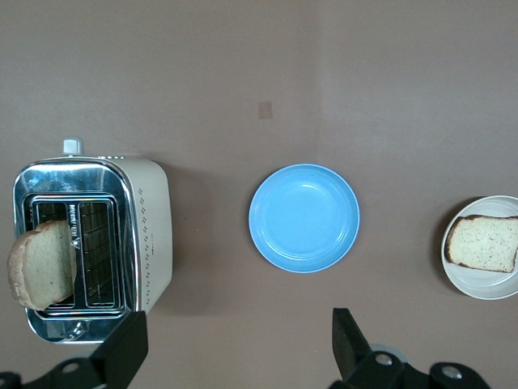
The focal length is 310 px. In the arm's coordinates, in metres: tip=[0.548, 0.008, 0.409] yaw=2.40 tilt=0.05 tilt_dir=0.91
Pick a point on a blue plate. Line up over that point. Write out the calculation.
Blue plate: pixel (304, 210)
Spot straight below the gripper: (255, 203)
Offset right in the image ≈ 0.090 m
Offset up in the image ≈ -0.018 m
Image right, in the arm's axes = (cos(yaw), sin(yaw)) = (cos(2.40), sin(2.40)) = (-0.737, 0.675)
Image up, in the arm's axes = (-sin(yaw), cos(yaw)) = (-0.675, -0.737)
Move = offset right × image right + offset up × image up = 0.090 × (-0.737, 0.675) + (-0.018) × (-0.675, -0.737) = (-0.054, 0.074) m
New position = tip + move = (0.548, 0.008) + (-0.054, 0.074) = (0.494, 0.082) m
Length of the move = √((-0.054)² + 0.074²) = 0.092 m
Lined up already (within 0.02 m)? 0.092 ≥ 0.02, so no
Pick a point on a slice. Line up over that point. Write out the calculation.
Slice: pixel (42, 257)
Spot straight below the gripper: (255, 203)
Offset right in the image ≈ -0.255 m
Offset up in the image ≈ -0.032 m
Image right, in the arm's axes = (cos(yaw), sin(yaw)) = (cos(2.40), sin(2.40)) = (-0.737, 0.675)
Image up, in the arm's axes = (-sin(yaw), cos(yaw)) = (-0.675, -0.737)
Move = offset right × image right + offset up × image up = -0.255 × (-0.737, 0.675) + (-0.032) × (-0.675, -0.737) = (0.210, -0.149) m
New position = tip + move = (0.548, 0.008) + (0.210, -0.149) = (0.758, -0.141) m
Length of the move = √(0.210² + (-0.149)²) = 0.257 m
Lined up already (within 0.02 m)? 0.257 ≥ 0.02, so no
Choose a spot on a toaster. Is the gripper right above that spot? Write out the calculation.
Toaster: pixel (112, 198)
Spot straight below the gripper: (255, 203)
Offset right in the image ≈ -0.175 m
Offset up in the image ≈ 0.035 m
Image right, in the arm's axes = (cos(yaw), sin(yaw)) = (cos(2.40), sin(2.40)) = (-0.737, 0.675)
Image up, in the arm's axes = (-sin(yaw), cos(yaw)) = (-0.675, -0.737)
Move = offset right × image right + offset up × image up = -0.175 × (-0.737, 0.675) + 0.035 × (-0.675, -0.737) = (0.105, -0.144) m
New position = tip + move = (0.548, 0.008) + (0.105, -0.144) = (0.653, -0.136) m
Length of the move = √(0.105² + (-0.144)²) = 0.178 m
Lined up (within 0.02 m)? 0.178 ≥ 0.02, so no
